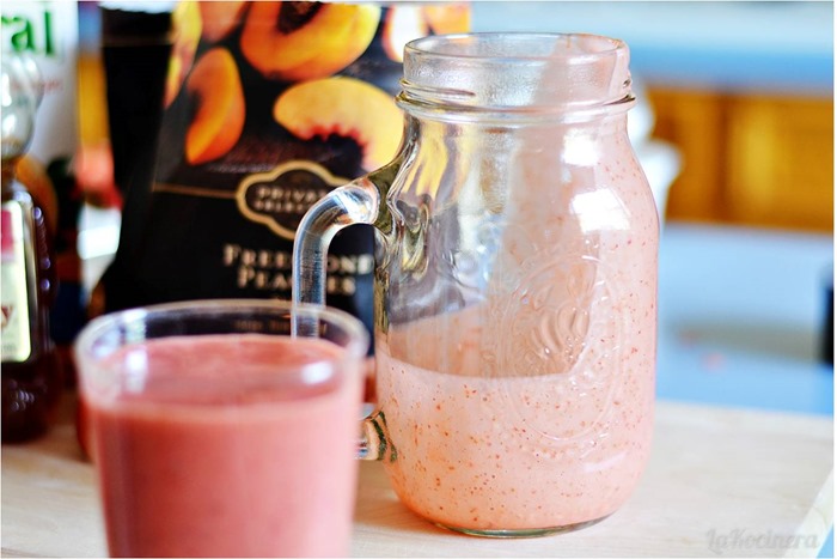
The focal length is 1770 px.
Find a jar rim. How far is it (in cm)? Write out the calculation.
Location: (517, 74)
Edge pixels: (404, 74), (629, 74)
Size in pixels = 629 - 404 = 225 px
Physical size: about 6.2 cm
Depth = focal length * physical size / size in pixels = 1770 * 6.2 / 225 = 48.8 cm
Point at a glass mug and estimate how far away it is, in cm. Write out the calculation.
Location: (508, 285)
Edge pixels: (501, 34), (512, 536)
Size in pixels = sqrt((512 - 501)^2 + (536 - 34)^2) = 502 px
Physical size: about 14.0 cm
Depth = focal length * physical size / size in pixels = 1770 * 14.0 / 502 = 49.4 cm
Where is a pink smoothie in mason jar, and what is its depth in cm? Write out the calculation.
Location: (533, 365)
Edge pixels: (458, 527), (627, 143)
Size in pixels = sqrt((627 - 458)^2 + (527 - 143)^2) = 420 px
Physical size: about 11.6 cm
Depth = focal length * physical size / size in pixels = 1770 * 11.6 / 420 = 48.9 cm
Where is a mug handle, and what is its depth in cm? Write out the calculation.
Location: (313, 266)
Edge pixels: (340, 187), (359, 457)
Size in pixels = sqrt((359 - 340)^2 + (457 - 187)^2) = 271 px
Physical size: about 7.7 cm
Depth = focal length * physical size / size in pixels = 1770 * 7.7 / 271 = 50.3 cm
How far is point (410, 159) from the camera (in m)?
0.50
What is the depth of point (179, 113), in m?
0.57
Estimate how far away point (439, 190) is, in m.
0.49
